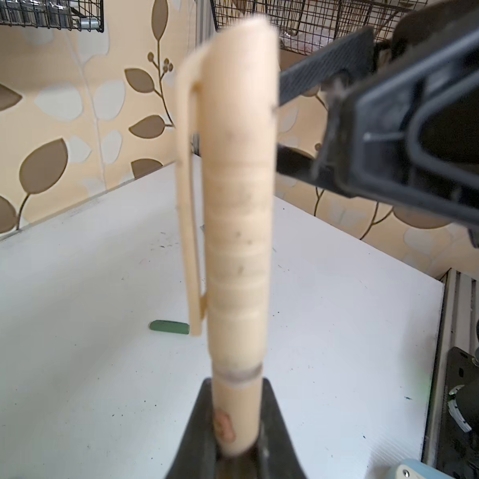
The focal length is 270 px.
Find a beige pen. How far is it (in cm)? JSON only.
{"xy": [227, 76], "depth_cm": 3.8}
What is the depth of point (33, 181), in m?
0.52
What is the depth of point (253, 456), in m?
0.07
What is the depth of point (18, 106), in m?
0.45
